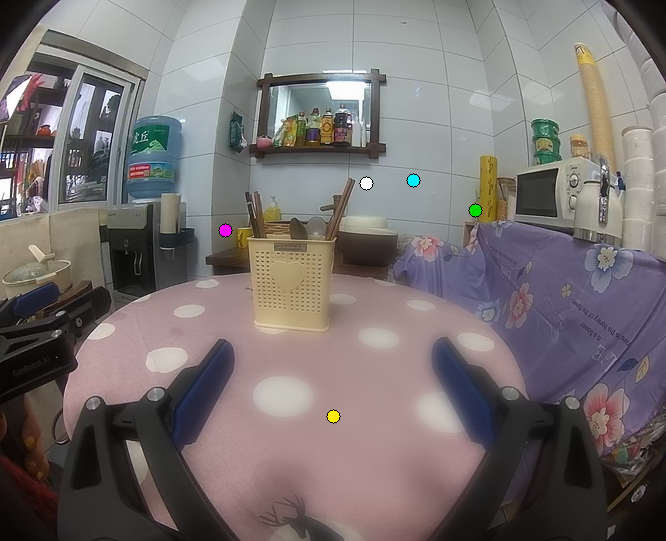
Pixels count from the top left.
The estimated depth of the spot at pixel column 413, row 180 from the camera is 1.33 m.
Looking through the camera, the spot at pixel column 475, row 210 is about 1.29 m away.
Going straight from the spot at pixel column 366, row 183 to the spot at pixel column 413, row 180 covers 0.27 m.
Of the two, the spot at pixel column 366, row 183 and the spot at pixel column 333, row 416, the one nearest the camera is the spot at pixel column 333, row 416.
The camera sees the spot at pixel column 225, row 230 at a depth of 1.22 m.
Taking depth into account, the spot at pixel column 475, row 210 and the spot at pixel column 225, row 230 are 1.38 m apart.
